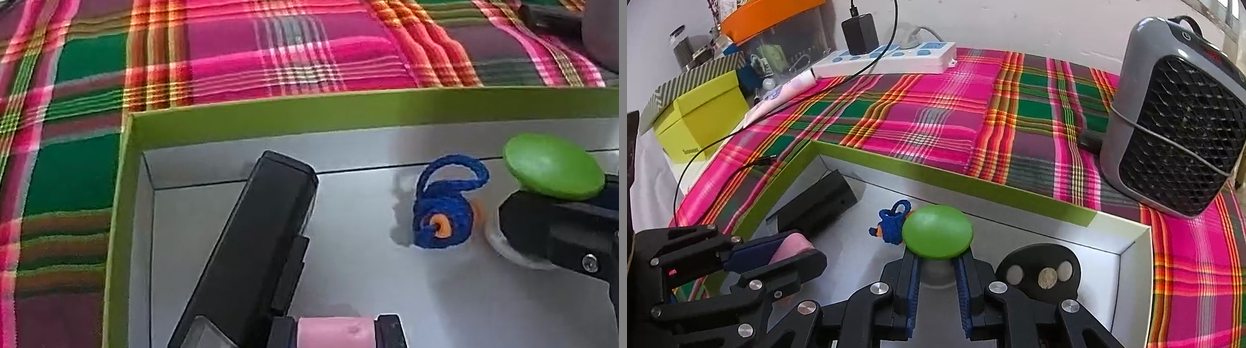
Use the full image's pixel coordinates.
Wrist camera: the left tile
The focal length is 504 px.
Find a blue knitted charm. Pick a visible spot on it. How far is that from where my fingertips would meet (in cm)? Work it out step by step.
Where the fingertips would meet: at (334, 335), depth ~ 13.1 cm
Blue knitted charm: at (445, 211), depth ~ 14.5 cm
Forward = object depth - fingertip depth = 14.5 - 13.1 = 1.4 cm
Right of the fingertips ~ 3.3 cm
Down from the fingertips ~ -3.2 cm
Total distance = sqrt(forward**2 + right**2 + down**2) = sqrt(1.4**2 + 3.3**2 + (-3.2)**2) = 4.8 cm
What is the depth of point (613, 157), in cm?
19.1
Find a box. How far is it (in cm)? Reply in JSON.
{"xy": [127, 302], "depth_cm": 11.4}
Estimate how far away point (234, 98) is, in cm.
19.7
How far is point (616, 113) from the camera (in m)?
0.18
